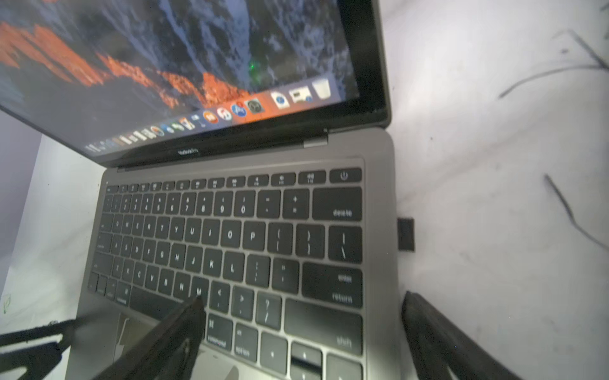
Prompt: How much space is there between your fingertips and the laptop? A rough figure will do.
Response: 11 cm

